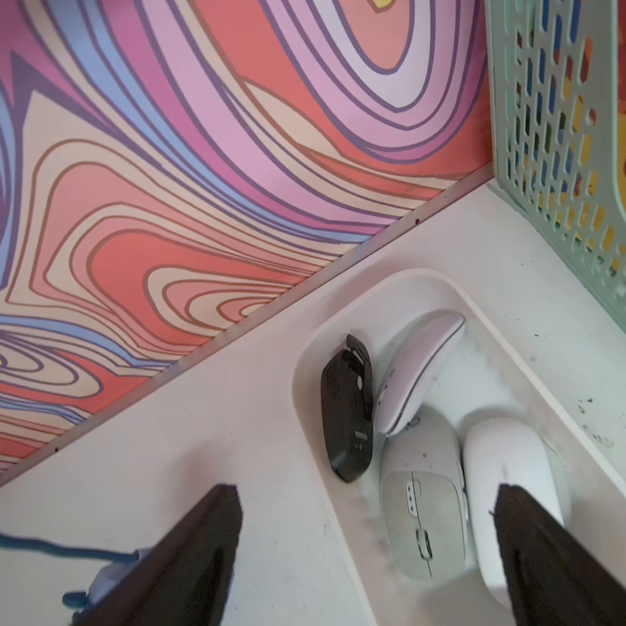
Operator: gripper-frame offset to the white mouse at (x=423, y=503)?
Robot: 41 millimeters right / 136 millimeters down / 98 millimeters forward.
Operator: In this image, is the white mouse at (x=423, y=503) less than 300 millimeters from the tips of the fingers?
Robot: Yep.
